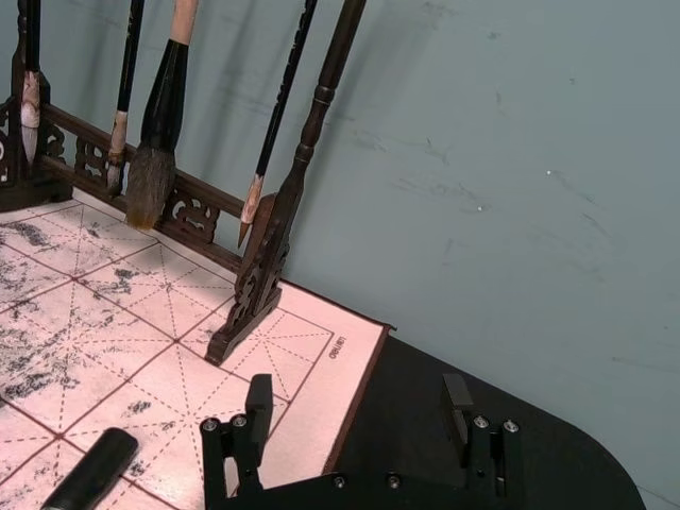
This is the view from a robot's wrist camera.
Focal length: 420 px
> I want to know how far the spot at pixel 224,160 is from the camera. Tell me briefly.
That's 17.0 inches.
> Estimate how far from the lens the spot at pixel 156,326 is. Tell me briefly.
12.8 inches, roughly.
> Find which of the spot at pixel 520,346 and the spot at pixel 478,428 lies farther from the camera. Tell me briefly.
The spot at pixel 520,346 is more distant.
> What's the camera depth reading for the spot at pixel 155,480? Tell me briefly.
That's 9.0 inches.
